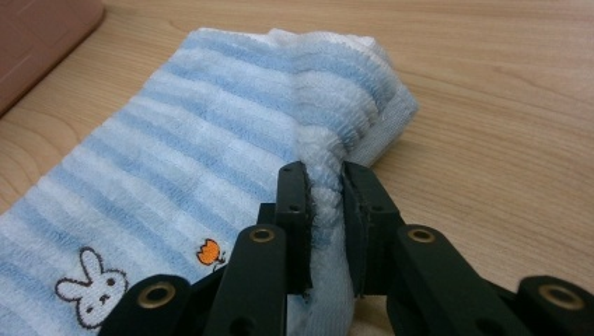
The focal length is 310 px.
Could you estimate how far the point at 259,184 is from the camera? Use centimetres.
9.5 centimetres

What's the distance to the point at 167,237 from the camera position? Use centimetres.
9.3 centimetres

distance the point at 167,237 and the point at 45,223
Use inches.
1.9 inches

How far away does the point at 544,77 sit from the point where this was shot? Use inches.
5.2 inches

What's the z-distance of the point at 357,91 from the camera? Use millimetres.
94 millimetres

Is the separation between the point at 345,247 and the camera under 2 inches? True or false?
False

